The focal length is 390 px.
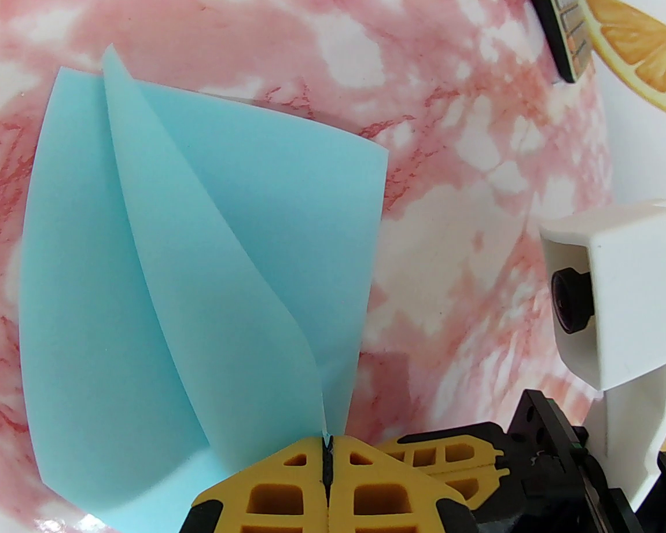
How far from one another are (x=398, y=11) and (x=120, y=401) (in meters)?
0.162

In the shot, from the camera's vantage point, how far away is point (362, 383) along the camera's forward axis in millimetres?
131

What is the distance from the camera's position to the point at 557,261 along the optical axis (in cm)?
9.5

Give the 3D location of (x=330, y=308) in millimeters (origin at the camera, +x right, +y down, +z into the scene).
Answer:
(-1, 13, 118)

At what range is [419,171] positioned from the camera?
139 mm

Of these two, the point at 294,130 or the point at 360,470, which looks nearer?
the point at 360,470

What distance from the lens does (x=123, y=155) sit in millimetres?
75

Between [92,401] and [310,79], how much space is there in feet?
0.348

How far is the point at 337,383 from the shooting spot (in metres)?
0.123

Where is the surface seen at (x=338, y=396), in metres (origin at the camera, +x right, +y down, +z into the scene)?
(0.002, 0.043, 0.124)

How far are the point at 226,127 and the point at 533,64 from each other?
228 millimetres

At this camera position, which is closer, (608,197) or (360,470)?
(360,470)

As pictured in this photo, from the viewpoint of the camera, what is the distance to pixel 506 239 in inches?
7.42

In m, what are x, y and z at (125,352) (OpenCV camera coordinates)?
(-0.049, 0.020, 0.081)

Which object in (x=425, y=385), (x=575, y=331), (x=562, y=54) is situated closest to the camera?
(x=575, y=331)

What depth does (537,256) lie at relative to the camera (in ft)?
0.714

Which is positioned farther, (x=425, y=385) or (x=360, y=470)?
(x=425, y=385)

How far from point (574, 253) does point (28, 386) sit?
0.136m

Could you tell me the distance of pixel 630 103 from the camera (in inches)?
14.83

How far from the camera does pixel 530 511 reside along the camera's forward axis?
3.11 inches

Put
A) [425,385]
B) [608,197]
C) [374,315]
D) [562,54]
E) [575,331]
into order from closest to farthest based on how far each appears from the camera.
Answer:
1. [575,331]
2. [374,315]
3. [425,385]
4. [562,54]
5. [608,197]

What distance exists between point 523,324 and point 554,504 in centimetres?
15.0
